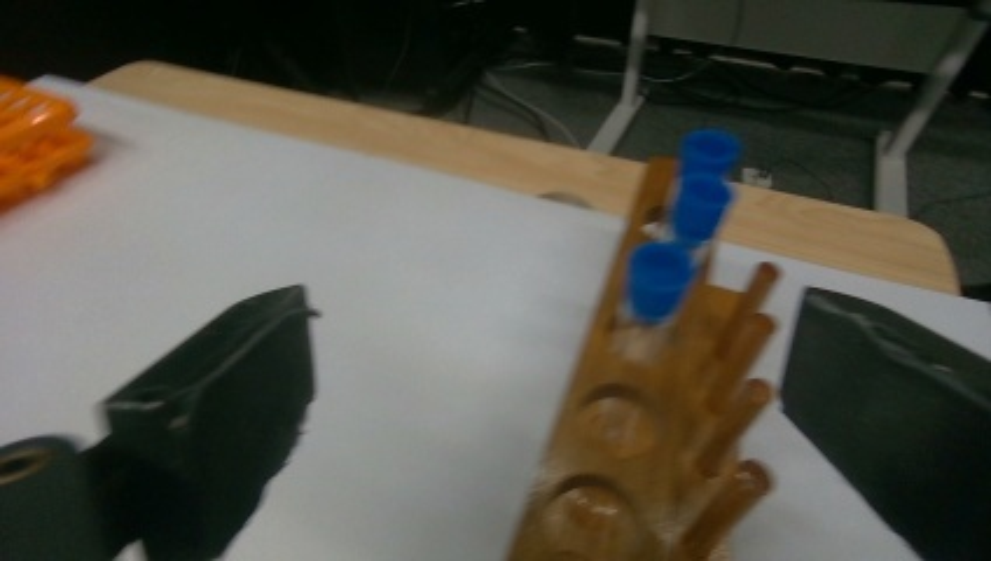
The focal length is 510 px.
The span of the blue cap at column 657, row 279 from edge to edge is 15 mm.
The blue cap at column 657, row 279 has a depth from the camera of 128 mm.
